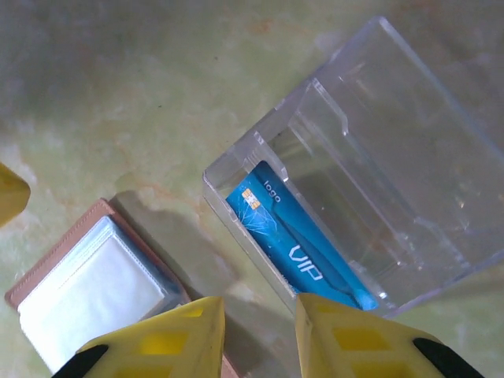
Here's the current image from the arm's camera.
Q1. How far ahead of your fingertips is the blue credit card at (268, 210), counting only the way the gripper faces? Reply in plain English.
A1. The along-axis distance from the fingertips to the blue credit card at (268, 210) works out to 2.7 inches.

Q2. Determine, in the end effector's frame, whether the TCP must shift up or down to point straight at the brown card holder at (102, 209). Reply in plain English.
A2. In gripper coordinates, pointing straight at the brown card holder at (102, 209) requires the gripper to move down.

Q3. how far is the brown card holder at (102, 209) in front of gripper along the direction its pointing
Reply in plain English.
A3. Along the gripper's pointing direction, the brown card holder at (102, 209) lies ahead of the fingertips by 4.2 inches.

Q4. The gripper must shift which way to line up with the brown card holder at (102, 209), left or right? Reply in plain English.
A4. To line up with the brown card holder at (102, 209), the gripper must shift left.

